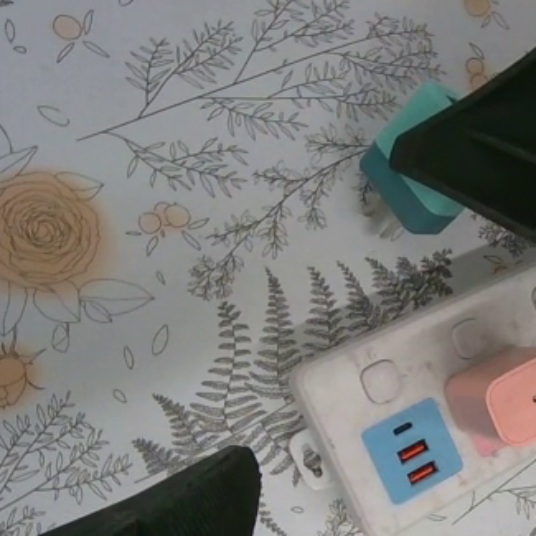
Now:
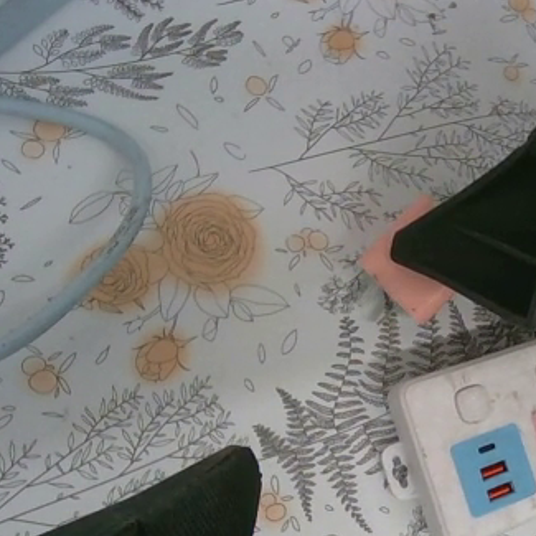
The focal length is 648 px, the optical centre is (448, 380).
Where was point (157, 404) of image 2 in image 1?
[11, 434]
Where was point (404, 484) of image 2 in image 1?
[319, 473]
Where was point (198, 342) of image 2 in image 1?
[49, 354]
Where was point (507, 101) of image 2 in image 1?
[386, 18]
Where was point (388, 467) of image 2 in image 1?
[298, 458]
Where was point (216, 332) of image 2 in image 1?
[69, 340]
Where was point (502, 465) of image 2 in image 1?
[421, 445]
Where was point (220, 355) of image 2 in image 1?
[78, 366]
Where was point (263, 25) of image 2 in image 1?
out of view
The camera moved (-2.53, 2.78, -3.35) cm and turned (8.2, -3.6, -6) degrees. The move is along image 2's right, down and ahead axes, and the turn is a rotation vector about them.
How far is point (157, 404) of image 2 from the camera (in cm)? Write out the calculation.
Match in image 1: (11, 434)
Lens distortion: too large to triangulate
Depth: about 27.7 cm
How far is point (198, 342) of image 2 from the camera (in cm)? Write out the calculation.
Match in image 1: (49, 354)
Lens distortion: too large to triangulate
Depth: about 28.4 cm
